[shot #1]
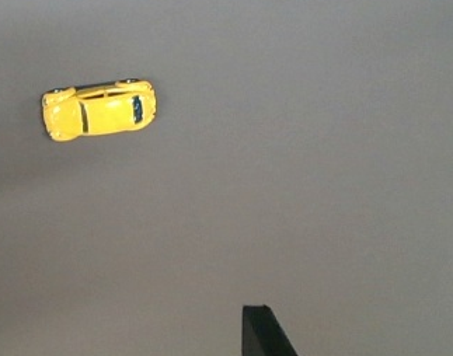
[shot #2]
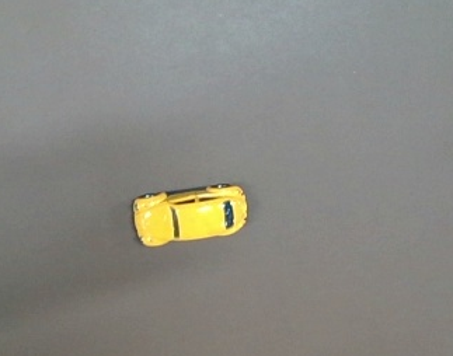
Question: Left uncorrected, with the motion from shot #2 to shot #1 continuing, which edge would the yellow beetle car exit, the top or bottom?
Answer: top

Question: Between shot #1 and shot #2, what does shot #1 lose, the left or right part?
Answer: left

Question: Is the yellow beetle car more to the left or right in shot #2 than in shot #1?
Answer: right

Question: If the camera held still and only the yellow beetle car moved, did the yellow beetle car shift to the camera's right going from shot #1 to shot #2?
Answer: yes

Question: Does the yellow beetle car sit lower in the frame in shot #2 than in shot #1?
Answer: yes

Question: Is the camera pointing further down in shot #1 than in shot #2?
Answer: yes

